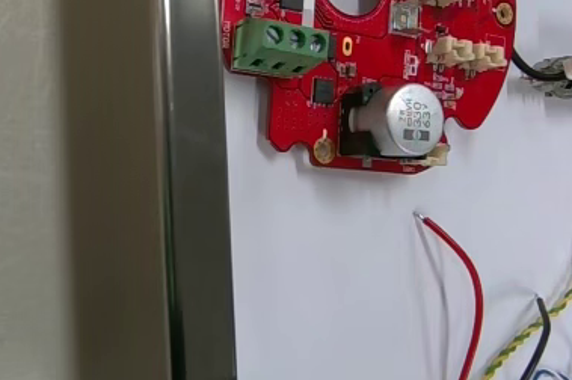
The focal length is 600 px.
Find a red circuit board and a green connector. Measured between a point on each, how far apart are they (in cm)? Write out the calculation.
Red circuit board: at (367, 49), depth ≈ 13.9 cm
Green connector: at (255, 45), depth ≈ 11.6 cm
Difference in the image plane ≈ 2.8 cm
Depth difference = 13.9 − 11.6 = 2.3 cm
Total distance = √(difference in the image plane² + depth difference²) = √(2.8² + 2.3²) = 3.6 cm
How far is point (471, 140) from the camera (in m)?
0.175
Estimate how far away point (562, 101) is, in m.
0.198
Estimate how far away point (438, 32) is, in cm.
14.9
